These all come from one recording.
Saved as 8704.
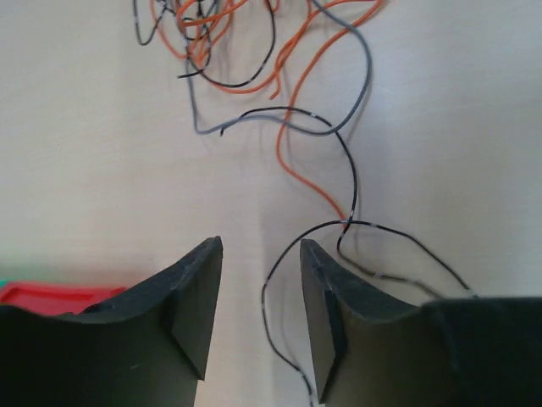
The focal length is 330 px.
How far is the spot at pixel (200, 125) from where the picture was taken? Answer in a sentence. The spot at pixel (200, 125) appears at a camera distance of 8.1 in.
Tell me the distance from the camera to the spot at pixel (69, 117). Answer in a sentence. Measured from the camera, the spot at pixel (69, 117) is 10.4 in away.
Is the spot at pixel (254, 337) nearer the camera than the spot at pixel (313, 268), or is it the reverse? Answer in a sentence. Comparing the spot at pixel (254, 337) and the spot at pixel (313, 268), the smaller distance from the camera belongs to the spot at pixel (313, 268).
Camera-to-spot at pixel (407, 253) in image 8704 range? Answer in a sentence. The depth of the spot at pixel (407, 253) in image 8704 is 5.9 in.
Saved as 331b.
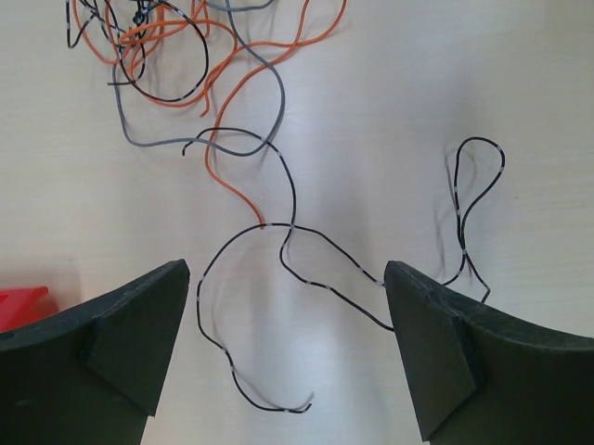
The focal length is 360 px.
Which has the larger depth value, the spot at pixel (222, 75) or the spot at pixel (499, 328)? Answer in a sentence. As for the spot at pixel (222, 75) and the spot at pixel (499, 328), the farther away is the spot at pixel (222, 75).
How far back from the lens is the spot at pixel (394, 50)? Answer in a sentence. The spot at pixel (394, 50) sits 8.3 in from the camera.
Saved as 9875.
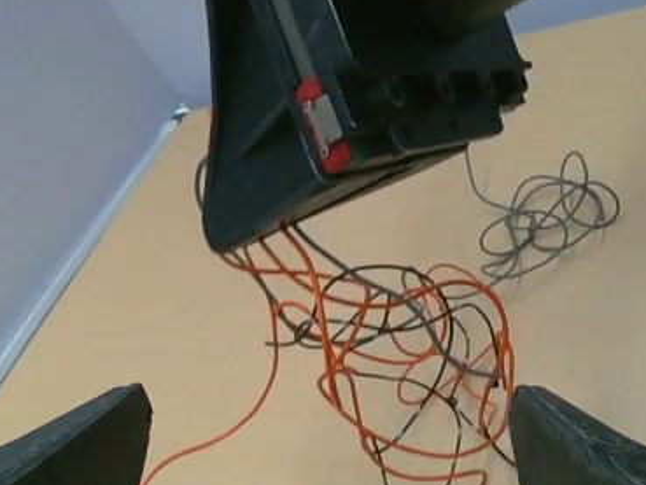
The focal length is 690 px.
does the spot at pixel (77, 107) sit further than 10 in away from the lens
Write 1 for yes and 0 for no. 1
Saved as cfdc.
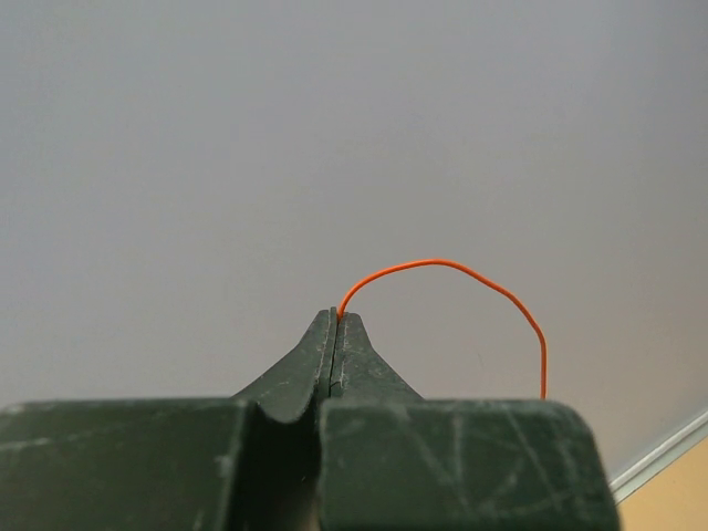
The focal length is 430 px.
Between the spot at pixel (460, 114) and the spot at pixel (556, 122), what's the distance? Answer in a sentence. A straight line from the spot at pixel (460, 114) to the spot at pixel (556, 122) would be 5.2 in long.
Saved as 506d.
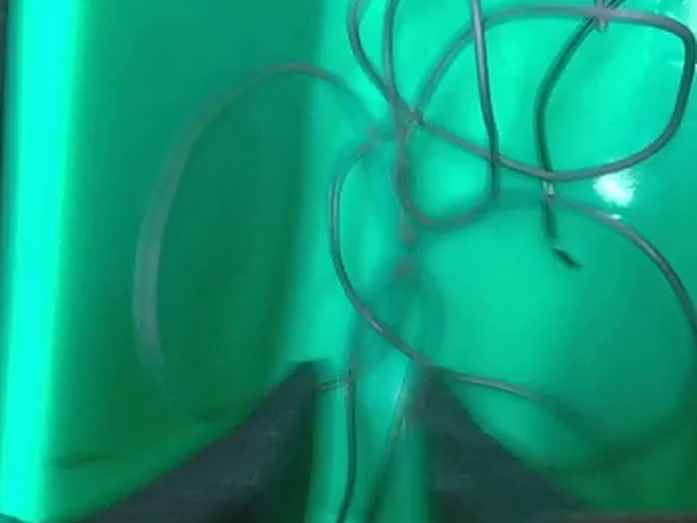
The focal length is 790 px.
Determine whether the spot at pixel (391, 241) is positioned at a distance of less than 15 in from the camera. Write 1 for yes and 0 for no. 1
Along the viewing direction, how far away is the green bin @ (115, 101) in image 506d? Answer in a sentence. The green bin @ (115, 101) in image 506d is at a depth of 4.8 in.
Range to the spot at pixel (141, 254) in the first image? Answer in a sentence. The spot at pixel (141, 254) in the first image lies at roughly 8.8 in from the camera.
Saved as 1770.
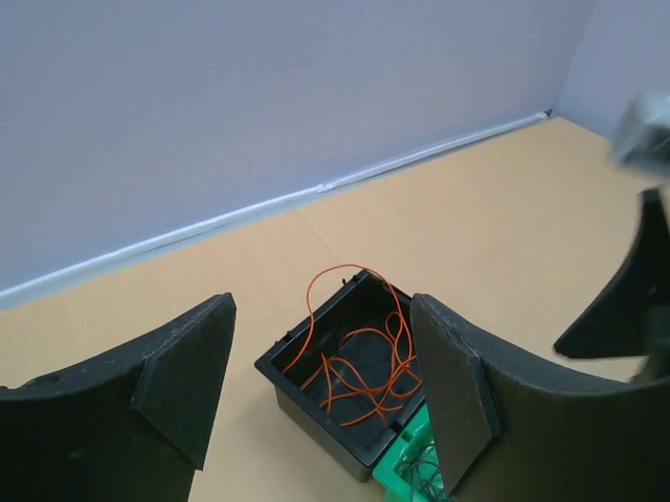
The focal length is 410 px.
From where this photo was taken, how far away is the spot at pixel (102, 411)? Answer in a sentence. The depth of the spot at pixel (102, 411) is 2.6 in.
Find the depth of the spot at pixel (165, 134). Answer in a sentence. The distance between the lens and the spot at pixel (165, 134) is 18.1 in.
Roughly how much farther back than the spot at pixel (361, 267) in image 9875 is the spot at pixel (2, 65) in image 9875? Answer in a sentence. Taking the spot at pixel (361, 267) in image 9875 as the reference, the spot at pixel (2, 65) in image 9875 is farther away by 7.5 in.
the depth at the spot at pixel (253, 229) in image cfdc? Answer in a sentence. The spot at pixel (253, 229) in image cfdc lies at roughly 17.8 in from the camera.
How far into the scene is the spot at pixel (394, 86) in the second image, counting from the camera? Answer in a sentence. The camera sees the spot at pixel (394, 86) in the second image at a depth of 8.3 in.
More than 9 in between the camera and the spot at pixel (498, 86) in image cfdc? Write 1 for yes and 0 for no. 1
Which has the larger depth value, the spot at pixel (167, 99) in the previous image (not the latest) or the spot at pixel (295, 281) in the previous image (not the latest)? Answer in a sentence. When the spot at pixel (167, 99) in the previous image (not the latest) and the spot at pixel (295, 281) in the previous image (not the latest) are compared by camera distance, the farther is the spot at pixel (295, 281) in the previous image (not the latest).
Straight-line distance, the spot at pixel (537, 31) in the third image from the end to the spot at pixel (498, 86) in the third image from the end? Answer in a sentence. The distance from the spot at pixel (537, 31) in the third image from the end to the spot at pixel (498, 86) in the third image from the end is 3.1 in.
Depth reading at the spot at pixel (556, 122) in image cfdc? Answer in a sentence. The camera sees the spot at pixel (556, 122) in image cfdc at a depth of 20.7 in.
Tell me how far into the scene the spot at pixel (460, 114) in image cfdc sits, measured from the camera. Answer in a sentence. The spot at pixel (460, 114) in image cfdc lies at roughly 19.3 in from the camera.
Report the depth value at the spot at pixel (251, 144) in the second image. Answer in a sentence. By my estimate, the spot at pixel (251, 144) in the second image is 8.8 in from the camera.
